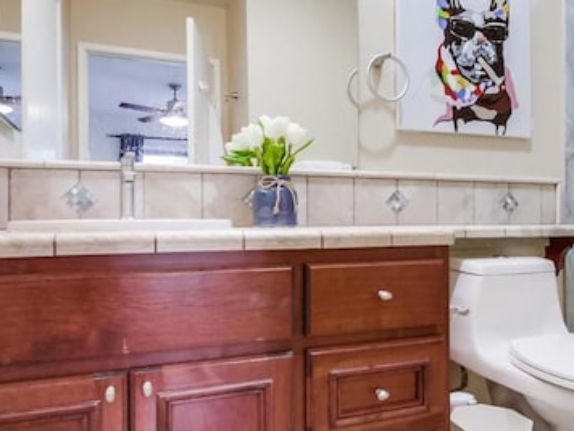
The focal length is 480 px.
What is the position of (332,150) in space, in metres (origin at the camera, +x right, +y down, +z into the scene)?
(0.17, -0.24, 1.74)

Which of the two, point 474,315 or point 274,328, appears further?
point 474,315

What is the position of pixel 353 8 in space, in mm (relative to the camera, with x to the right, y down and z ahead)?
(252, -768, 1749)

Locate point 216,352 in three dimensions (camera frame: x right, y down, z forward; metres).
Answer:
(-0.14, 0.28, 1.00)

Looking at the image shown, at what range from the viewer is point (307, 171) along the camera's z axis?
65.9 inches

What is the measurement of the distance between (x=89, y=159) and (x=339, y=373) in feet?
3.22

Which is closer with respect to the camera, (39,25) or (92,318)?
(92,318)

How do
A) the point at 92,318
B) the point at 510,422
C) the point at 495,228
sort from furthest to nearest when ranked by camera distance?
the point at 495,228 > the point at 510,422 > the point at 92,318

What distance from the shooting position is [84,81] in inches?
59.3

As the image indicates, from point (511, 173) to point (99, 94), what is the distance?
5.36 ft

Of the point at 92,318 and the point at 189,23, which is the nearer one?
the point at 92,318

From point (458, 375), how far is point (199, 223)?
1.20 meters

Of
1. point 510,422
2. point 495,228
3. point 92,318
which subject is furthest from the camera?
point 495,228

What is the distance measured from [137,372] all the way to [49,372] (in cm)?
15

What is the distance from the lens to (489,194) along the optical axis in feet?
6.38

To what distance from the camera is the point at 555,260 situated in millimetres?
1908

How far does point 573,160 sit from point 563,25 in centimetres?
61

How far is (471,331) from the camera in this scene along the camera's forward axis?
150cm

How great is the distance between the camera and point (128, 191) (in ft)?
4.52

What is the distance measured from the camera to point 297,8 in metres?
1.70

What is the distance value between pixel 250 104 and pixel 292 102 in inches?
6.0

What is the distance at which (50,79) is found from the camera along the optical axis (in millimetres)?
1481

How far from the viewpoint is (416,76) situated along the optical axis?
183 cm
